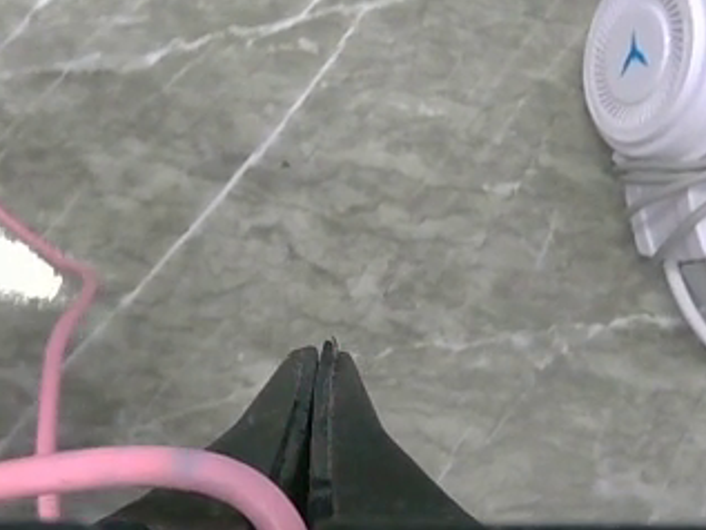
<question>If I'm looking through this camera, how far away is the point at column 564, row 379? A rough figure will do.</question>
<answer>377 millimeters</answer>
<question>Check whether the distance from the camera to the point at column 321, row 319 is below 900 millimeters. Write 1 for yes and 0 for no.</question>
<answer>1</answer>
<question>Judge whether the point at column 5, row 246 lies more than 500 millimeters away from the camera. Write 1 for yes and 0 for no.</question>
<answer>0</answer>
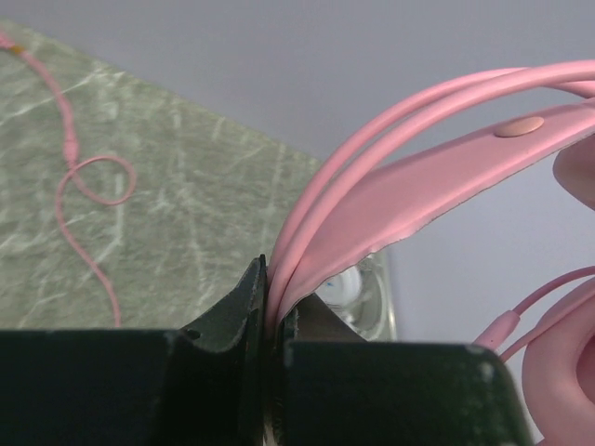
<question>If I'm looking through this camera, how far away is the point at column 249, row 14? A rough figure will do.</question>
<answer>468 millimeters</answer>
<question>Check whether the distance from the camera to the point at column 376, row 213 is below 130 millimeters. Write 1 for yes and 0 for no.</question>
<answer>1</answer>
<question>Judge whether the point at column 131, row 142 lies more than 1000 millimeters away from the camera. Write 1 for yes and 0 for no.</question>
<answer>0</answer>
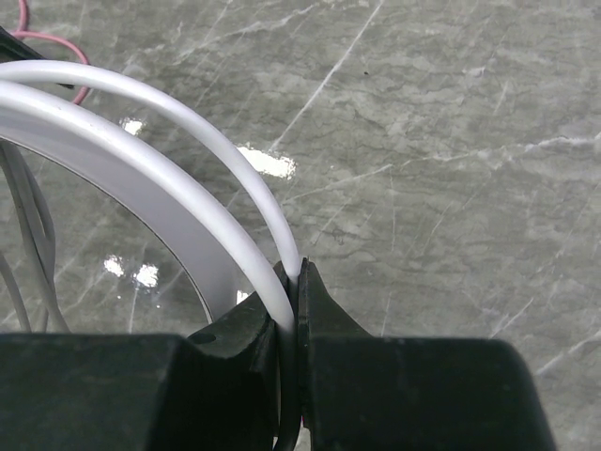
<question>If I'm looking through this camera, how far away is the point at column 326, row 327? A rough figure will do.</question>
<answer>82 millimeters</answer>
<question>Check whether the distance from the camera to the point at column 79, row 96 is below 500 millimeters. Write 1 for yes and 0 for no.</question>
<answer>1</answer>
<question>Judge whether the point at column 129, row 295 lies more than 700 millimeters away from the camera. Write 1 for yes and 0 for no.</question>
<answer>0</answer>
